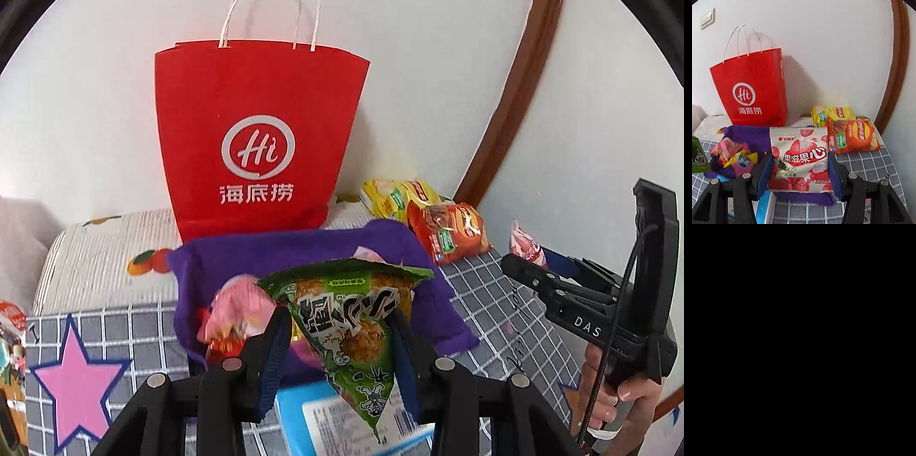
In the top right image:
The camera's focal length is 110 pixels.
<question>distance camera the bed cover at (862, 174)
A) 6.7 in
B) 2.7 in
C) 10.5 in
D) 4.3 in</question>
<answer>C)</answer>
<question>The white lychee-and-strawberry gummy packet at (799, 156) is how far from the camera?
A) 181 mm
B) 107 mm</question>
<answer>B)</answer>
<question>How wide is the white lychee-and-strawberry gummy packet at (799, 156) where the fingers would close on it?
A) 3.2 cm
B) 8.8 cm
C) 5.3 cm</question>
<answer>C)</answer>
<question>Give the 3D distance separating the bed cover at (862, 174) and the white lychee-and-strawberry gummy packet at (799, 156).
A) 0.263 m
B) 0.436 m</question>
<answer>A)</answer>
